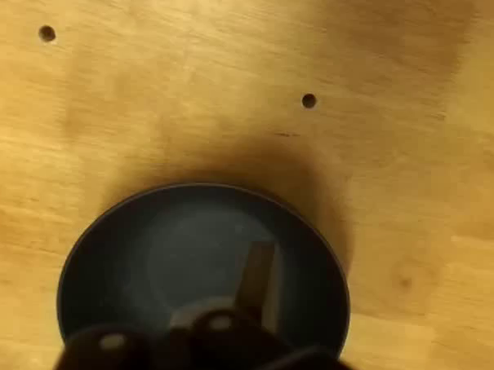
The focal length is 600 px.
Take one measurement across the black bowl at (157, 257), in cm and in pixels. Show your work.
True size ≈ 16.2 cm
Edges: (68, 257), (343, 273)
Apparent size = √((343 - 68)² + (273 - 257)²) = 275 px
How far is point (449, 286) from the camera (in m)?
0.44
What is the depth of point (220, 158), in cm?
38.8
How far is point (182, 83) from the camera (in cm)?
36.9
